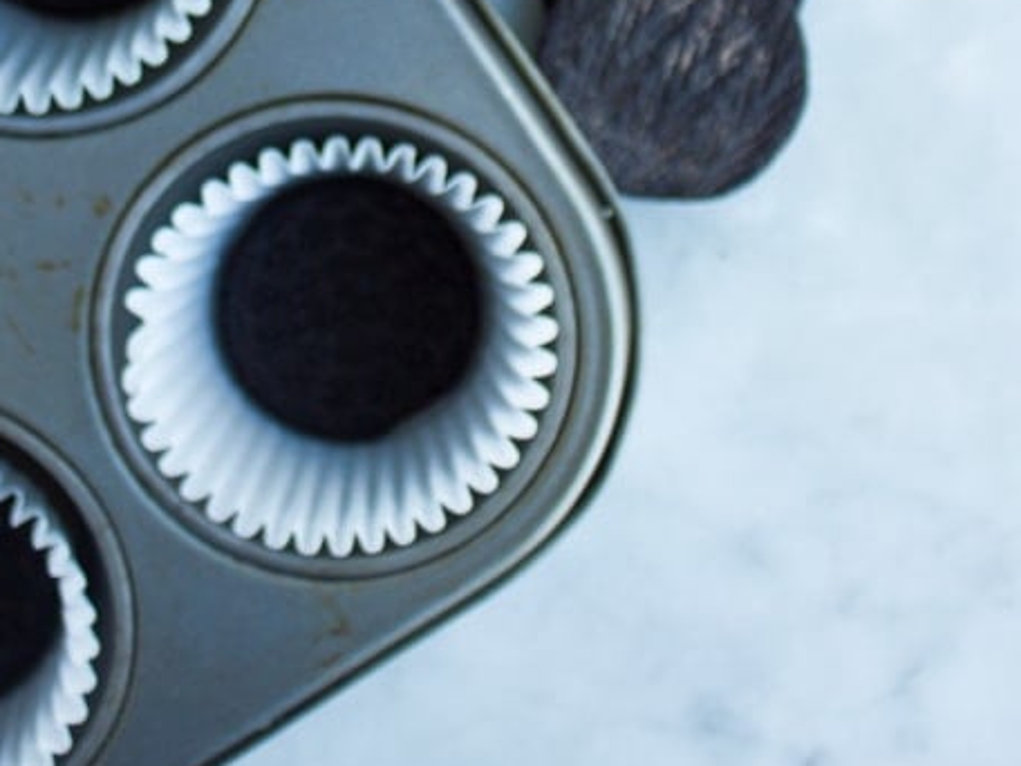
[request] How wide is the oreo cookie located at (x=348, y=305), for grasping purposes? Roughly is fine.
[reply] Around 45 mm across.
[request] How far does the camera sit from the oreo cookie located at (x=348, y=305)? Roughly is fine.
[reply] It's 466 mm away.
